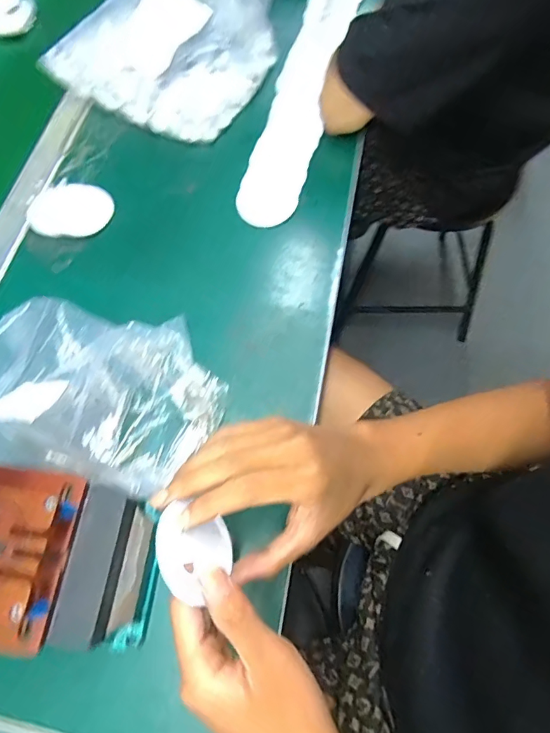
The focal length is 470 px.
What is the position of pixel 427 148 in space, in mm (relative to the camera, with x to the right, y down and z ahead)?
(222, -318, 695)

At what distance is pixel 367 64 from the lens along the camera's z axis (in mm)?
552

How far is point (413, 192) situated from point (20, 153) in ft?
2.13

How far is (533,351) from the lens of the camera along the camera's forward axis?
135.4 centimetres

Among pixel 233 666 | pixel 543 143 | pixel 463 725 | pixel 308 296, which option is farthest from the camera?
pixel 543 143

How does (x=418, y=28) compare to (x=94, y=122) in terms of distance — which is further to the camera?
(x=94, y=122)

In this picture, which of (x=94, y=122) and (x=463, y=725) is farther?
(x=94, y=122)

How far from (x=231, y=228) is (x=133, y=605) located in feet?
1.23

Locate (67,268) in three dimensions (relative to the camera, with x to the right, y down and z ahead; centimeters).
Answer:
(-22.1, -10.4, 49.5)

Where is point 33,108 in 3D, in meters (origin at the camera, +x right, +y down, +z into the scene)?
(-0.372, -0.397, 0.717)

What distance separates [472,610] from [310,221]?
1.318 ft

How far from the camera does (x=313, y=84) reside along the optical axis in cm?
58.9

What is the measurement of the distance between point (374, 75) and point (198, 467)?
0.51 meters

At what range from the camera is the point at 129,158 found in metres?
0.55

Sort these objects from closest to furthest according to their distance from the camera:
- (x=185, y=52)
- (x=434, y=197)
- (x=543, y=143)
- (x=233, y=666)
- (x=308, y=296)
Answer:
(x=233, y=666) → (x=308, y=296) → (x=185, y=52) → (x=543, y=143) → (x=434, y=197)

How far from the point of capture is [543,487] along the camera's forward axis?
1.074 feet

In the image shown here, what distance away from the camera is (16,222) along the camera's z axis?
0.50 metres

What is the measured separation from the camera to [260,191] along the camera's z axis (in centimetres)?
53.3

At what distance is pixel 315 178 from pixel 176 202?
16.2 centimetres

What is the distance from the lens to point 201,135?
1.863ft

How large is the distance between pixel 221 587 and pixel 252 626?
0.03 meters

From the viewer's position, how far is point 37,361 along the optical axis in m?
0.42

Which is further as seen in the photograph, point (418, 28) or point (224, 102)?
point (224, 102)
